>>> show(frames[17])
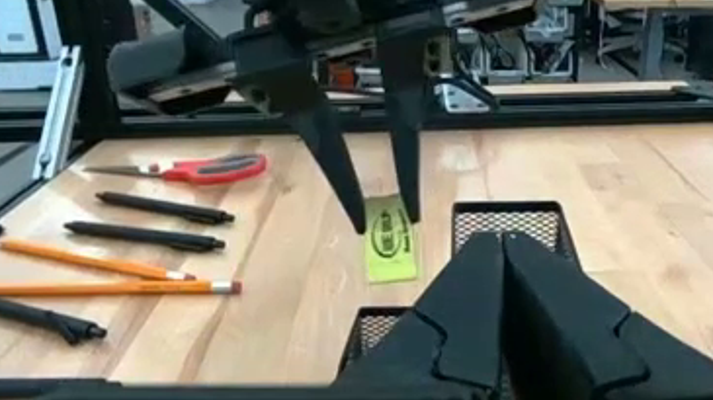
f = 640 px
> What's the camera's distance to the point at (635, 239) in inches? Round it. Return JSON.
{"estimate_in": 18}
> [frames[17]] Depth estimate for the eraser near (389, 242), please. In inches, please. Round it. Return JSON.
{"estimate_in": 10}
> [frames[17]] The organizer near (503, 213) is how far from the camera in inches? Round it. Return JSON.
{"estimate_in": 12}
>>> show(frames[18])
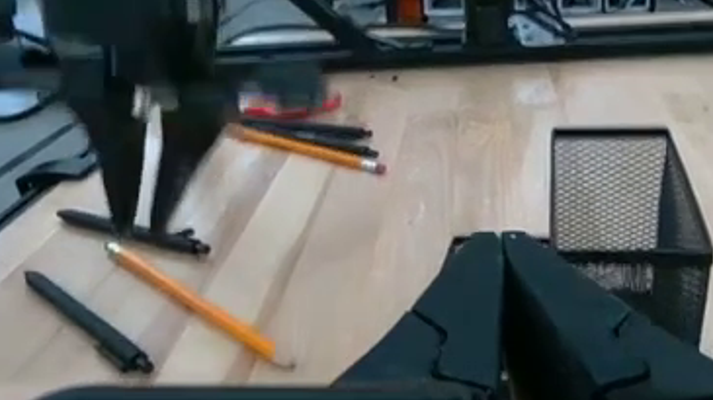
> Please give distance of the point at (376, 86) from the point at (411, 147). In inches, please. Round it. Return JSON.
{"estimate_in": 6}
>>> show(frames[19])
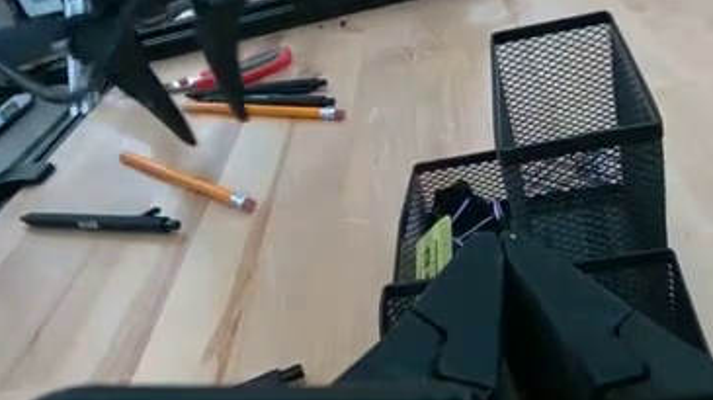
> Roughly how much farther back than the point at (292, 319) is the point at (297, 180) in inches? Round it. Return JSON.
{"estimate_in": 4}
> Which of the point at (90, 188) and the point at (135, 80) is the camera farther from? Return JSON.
{"estimate": "point at (90, 188)"}
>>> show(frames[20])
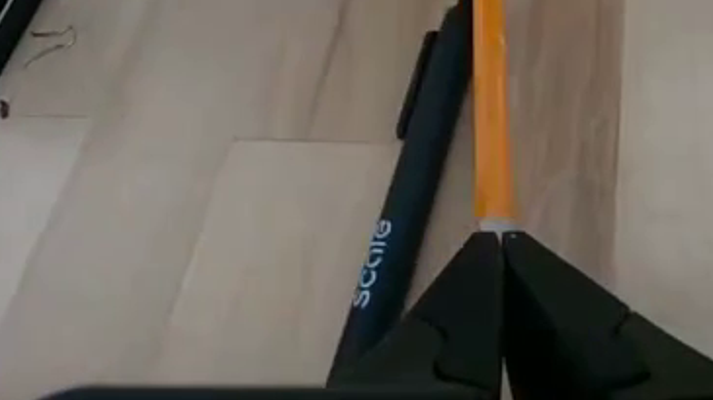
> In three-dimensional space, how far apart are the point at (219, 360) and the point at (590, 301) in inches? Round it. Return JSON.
{"estimate_in": 3}
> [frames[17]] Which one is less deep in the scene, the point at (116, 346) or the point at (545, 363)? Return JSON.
{"estimate": "point at (545, 363)"}
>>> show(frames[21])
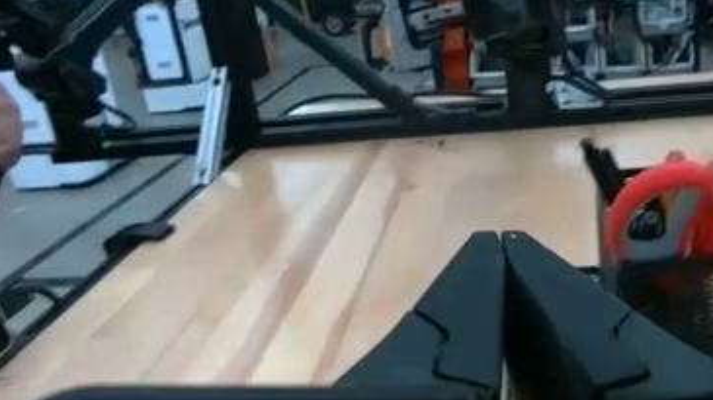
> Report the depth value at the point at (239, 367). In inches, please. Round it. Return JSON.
{"estimate_in": 16}
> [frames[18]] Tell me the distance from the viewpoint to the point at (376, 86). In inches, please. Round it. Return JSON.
{"estimate_in": 26}
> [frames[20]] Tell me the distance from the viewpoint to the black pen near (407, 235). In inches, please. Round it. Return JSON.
{"estimate_in": 5}
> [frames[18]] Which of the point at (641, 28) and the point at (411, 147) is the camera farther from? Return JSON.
{"estimate": "point at (641, 28)"}
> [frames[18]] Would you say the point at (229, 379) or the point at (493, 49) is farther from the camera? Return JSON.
{"estimate": "point at (493, 49)"}
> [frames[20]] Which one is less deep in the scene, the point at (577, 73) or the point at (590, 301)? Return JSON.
{"estimate": "point at (590, 301)"}
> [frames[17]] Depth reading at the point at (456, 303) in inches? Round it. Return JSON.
{"estimate_in": 3}
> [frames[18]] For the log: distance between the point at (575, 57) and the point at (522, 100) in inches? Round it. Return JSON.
{"estimate_in": 5}
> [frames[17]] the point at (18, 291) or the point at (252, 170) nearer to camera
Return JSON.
{"estimate": "point at (18, 291)"}
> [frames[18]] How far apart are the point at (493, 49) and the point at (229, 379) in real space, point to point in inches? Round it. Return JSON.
{"estimate_in": 19}
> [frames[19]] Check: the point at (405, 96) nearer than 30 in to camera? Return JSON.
{"estimate": true}
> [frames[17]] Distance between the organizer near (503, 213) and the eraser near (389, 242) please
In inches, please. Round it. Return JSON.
{"estimate_in": 3}
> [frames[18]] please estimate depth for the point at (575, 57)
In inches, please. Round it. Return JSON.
{"estimate_in": 26}
